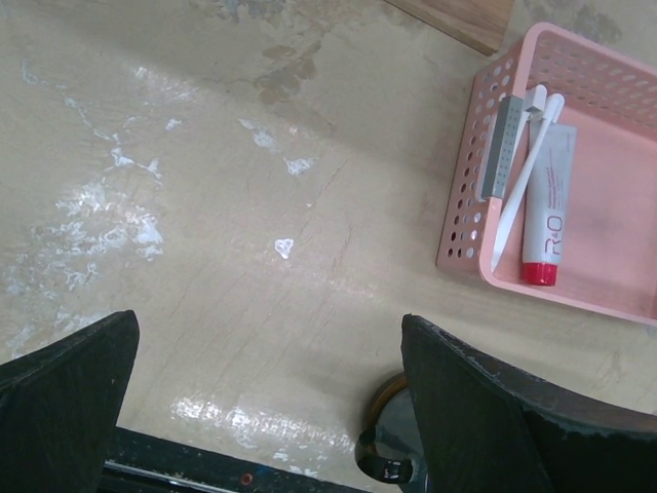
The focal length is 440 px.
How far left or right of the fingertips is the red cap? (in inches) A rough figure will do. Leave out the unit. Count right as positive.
9
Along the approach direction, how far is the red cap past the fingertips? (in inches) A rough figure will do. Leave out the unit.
7
